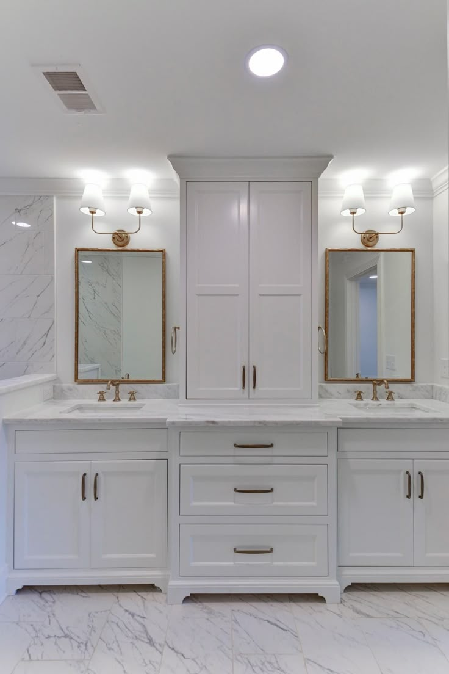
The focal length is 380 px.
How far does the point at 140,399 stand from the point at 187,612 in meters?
1.23

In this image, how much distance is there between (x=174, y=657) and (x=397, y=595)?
46.8 inches

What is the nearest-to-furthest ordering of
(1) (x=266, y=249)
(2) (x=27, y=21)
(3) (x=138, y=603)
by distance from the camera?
1. (2) (x=27, y=21)
2. (3) (x=138, y=603)
3. (1) (x=266, y=249)

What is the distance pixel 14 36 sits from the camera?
1.35 meters

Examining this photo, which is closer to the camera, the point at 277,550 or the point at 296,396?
the point at 277,550

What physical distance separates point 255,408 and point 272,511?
0.56 m

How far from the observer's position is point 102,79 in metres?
1.57

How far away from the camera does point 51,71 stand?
151cm

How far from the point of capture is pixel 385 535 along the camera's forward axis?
201cm

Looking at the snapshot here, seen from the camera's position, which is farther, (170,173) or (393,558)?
(170,173)

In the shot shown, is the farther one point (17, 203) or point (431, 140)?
point (17, 203)

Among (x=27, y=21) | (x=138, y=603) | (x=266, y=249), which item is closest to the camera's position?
(x=27, y=21)

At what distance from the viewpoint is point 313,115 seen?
1821mm

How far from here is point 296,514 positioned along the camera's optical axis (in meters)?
1.94

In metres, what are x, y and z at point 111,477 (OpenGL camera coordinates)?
(-0.59, -0.73, -2.01)

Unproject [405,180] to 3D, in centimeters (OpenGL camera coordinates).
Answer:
(119, 103, -253)

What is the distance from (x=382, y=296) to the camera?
8.54 feet

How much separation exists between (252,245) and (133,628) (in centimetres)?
203

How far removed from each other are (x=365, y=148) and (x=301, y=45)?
0.89 meters

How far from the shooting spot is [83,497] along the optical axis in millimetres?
1993

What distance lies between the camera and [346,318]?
8.50ft

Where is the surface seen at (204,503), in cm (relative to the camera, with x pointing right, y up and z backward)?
(-10, -84, -195)

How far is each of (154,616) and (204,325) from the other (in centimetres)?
149
